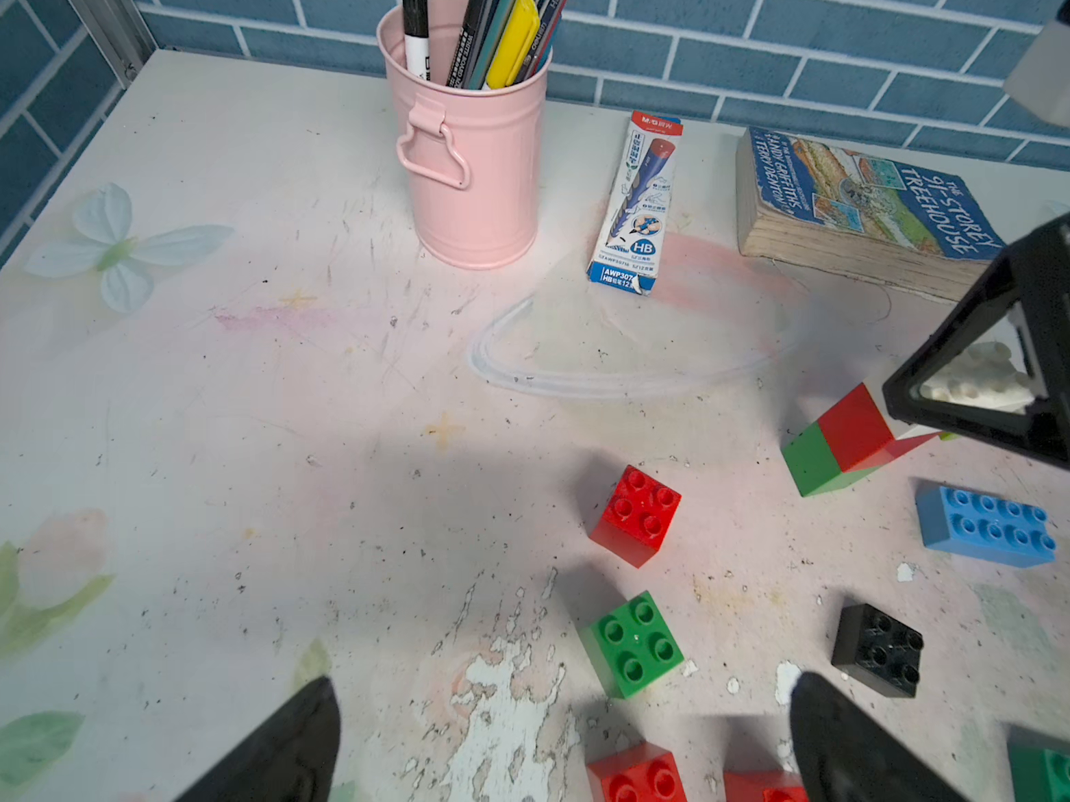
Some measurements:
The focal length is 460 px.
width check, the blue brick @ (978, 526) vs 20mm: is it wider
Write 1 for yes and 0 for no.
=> 1
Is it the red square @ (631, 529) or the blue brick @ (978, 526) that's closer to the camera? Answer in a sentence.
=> The red square is in front.
